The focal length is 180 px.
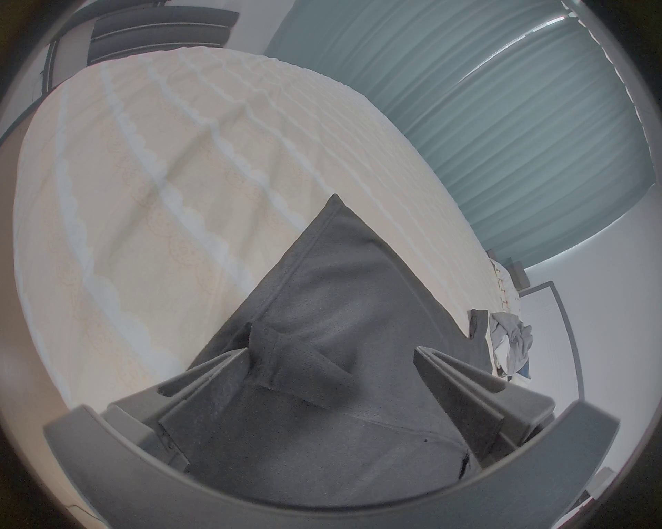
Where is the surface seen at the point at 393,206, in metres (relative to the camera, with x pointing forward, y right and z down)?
(0.308, 0.117, -0.107)

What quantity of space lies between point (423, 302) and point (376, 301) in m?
0.096

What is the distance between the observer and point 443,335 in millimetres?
234

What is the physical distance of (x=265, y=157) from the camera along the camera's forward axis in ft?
0.566

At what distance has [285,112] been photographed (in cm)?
23.9

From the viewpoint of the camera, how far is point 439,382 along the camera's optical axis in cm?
6.3

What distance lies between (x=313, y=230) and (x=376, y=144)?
41.6 centimetres

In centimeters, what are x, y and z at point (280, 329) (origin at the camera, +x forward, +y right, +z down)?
(11.8, -3.4, 4.5)

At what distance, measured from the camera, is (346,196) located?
0.232m

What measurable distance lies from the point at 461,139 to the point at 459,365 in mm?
1531

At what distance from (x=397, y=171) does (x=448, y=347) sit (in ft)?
1.374

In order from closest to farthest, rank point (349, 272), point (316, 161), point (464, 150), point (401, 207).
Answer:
point (349, 272)
point (316, 161)
point (401, 207)
point (464, 150)

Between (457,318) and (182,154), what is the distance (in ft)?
1.559

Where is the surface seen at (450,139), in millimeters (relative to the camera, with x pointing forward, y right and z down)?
(959, 863, -896)

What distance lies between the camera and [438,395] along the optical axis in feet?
0.206

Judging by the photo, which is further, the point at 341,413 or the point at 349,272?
the point at 349,272

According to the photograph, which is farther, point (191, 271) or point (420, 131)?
point (420, 131)

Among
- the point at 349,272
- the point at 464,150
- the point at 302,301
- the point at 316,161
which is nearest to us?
the point at 302,301

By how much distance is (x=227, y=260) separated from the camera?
11.7cm

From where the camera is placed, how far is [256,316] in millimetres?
111

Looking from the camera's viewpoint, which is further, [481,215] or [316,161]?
[481,215]

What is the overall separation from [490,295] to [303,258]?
890 millimetres

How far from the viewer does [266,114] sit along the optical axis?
0.207m
